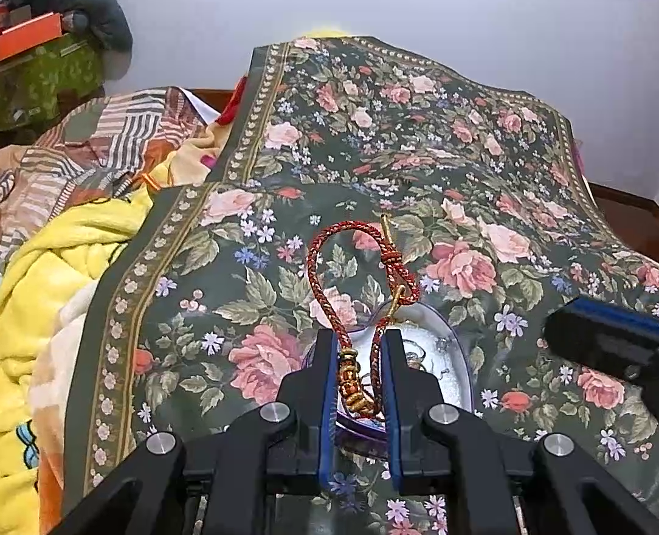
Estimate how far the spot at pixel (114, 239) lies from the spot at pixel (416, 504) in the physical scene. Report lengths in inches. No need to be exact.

about 15 in

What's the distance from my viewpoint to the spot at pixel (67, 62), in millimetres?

about 1001 mm

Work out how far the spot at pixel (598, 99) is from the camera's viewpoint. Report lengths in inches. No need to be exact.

about 52 in

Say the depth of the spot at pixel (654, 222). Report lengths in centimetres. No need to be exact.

about 164 cm

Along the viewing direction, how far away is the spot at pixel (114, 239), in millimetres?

about 359 mm

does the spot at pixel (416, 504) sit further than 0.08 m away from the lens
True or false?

true

